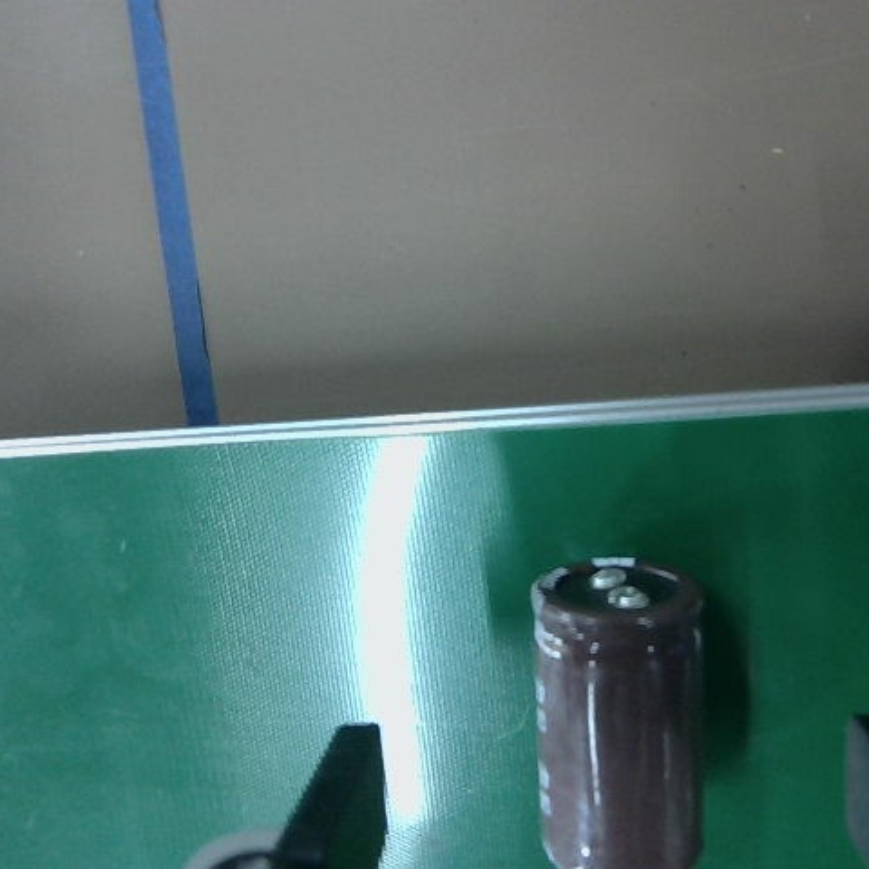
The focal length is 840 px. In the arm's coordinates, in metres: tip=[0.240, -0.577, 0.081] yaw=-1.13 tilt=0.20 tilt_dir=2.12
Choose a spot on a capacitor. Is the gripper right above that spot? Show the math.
Capacitor: pixel (620, 725)
Going straight down, the gripper lands at: (610, 743)
Error right in the image ≈ 0.003 m
Error up in the image ≈ 0.009 m
Image right, in the arm's axes = (cos(yaw), sin(yaw)) = (cos(-1.13), sin(-1.13)) = (0.427, -0.904)
Image up, in the arm's axes = (-sin(yaw), cos(yaw)) = (0.904, 0.427)
Move = error right × image right + error up × image up = 0.003 × (0.427, -0.904) + 0.009 × (0.904, 0.427) = (0.009, 0.001) m
New position = tip + move = (0.240, -0.577) + (0.009, 0.001) = (0.249, -0.576) m
Distance to move = √(0.009² + 0.001²) = 0.009 m
Lined up (within 0.02 m)? 0.009 < 0.02, so yes
